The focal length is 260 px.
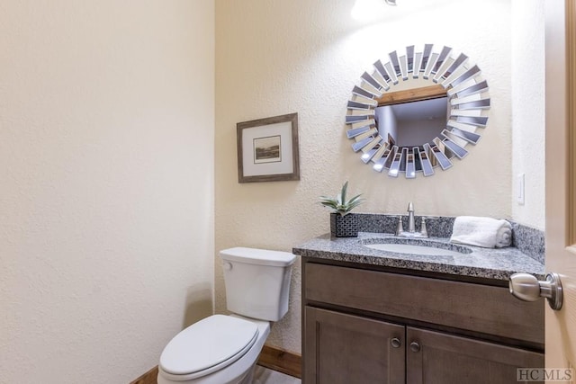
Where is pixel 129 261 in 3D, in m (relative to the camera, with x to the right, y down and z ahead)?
(-0.80, 0.35, 1.31)

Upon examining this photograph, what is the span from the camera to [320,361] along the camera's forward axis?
3.33 ft

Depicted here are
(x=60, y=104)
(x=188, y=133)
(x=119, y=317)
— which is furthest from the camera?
(x=188, y=133)

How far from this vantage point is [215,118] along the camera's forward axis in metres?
1.87

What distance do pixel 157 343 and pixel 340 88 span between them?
5.77ft

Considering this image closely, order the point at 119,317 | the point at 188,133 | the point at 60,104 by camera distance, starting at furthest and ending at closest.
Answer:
the point at 188,133 > the point at 119,317 > the point at 60,104

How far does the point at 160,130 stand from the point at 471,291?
5.24 feet

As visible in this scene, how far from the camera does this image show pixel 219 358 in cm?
101

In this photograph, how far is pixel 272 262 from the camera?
54.5 inches

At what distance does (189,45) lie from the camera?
1.68 meters

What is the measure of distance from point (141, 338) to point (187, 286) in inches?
14.0

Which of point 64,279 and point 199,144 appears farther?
point 199,144

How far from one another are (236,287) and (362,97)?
4.15 ft

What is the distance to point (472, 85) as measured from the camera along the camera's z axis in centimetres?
119

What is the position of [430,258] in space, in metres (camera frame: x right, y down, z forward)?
(0.47, 0.22, 0.86)

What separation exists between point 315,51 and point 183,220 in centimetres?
130

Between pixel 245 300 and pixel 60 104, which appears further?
pixel 245 300

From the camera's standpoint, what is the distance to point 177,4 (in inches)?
63.2

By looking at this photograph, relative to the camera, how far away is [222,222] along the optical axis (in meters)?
1.84

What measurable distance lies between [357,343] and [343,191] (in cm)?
68

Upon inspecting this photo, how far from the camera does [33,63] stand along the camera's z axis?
3.26 feet

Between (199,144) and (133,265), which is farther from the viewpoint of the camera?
(199,144)

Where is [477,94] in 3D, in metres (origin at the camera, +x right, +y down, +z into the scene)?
(0.86, -0.44, 1.18)
